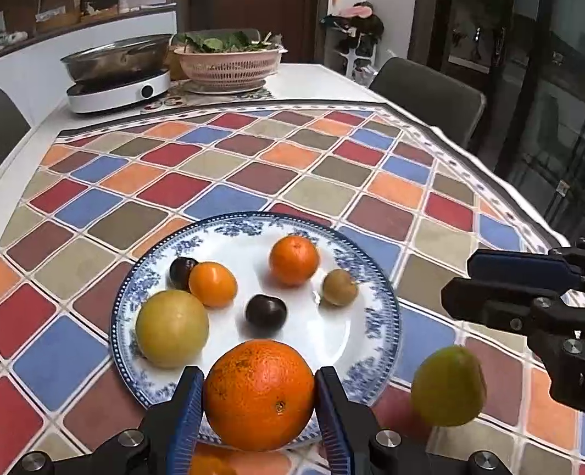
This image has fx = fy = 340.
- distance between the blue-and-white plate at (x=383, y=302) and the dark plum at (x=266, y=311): 3.7 inches
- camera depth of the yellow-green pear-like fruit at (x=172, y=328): 7.4 inches
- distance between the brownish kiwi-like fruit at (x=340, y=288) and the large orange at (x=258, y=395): 6.4 inches
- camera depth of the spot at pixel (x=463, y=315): 5.0 inches
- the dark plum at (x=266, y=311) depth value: 8.8 inches
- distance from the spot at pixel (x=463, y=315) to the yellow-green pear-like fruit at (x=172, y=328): 6.2 inches
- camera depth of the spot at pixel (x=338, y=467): 2.9 inches
